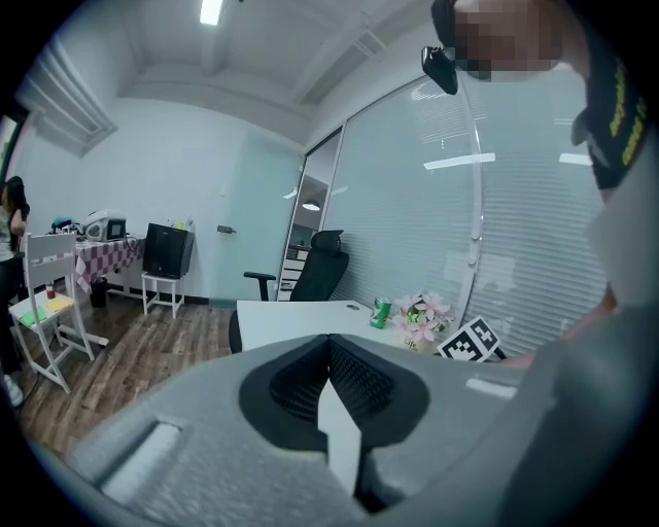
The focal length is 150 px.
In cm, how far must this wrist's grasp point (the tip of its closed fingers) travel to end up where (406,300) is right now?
39.2

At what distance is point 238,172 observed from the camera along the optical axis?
5.432 ft

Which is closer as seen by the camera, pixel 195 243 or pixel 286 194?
pixel 195 243

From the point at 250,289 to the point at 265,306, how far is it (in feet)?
5.487

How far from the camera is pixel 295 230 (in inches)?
85.77

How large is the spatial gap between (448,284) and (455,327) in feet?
0.576

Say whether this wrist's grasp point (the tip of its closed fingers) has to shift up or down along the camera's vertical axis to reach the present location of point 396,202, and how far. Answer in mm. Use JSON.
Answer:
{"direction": "up", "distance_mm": 371}

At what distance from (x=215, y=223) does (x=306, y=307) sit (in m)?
1.740

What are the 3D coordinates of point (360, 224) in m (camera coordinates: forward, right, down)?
(1.006, 0.218, -0.227)

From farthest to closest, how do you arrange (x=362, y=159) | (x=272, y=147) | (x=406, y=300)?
(x=272, y=147) > (x=362, y=159) > (x=406, y=300)

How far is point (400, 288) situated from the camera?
2.373ft

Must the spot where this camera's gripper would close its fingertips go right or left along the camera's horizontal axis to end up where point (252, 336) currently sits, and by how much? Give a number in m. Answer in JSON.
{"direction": "left", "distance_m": 0.205}

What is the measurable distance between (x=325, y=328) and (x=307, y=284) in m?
0.604

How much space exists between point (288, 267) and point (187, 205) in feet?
5.110

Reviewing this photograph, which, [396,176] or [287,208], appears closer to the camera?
[396,176]

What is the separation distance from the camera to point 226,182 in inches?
63.19

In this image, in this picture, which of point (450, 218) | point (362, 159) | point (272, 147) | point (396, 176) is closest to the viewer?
point (450, 218)

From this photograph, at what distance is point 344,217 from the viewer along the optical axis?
114.7 cm

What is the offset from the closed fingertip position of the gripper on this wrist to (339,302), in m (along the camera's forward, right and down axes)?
(0.684, 0.050, 0.173)

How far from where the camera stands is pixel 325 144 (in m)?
1.780

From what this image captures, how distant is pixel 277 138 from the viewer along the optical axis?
1.839 metres

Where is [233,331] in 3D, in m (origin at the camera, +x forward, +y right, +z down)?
(0.834, -0.596, 0.461)

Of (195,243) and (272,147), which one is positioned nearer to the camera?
(195,243)

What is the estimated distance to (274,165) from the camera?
188.1cm

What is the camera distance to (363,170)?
3.410ft

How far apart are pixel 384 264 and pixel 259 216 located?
1728 mm

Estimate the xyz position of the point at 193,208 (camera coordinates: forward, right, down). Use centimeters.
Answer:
(145.0, -160.3, -60.1)
